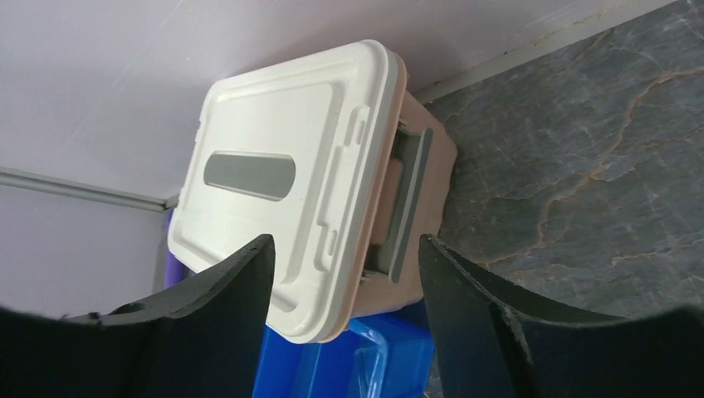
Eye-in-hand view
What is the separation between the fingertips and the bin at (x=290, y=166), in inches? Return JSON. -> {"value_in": 5.6}
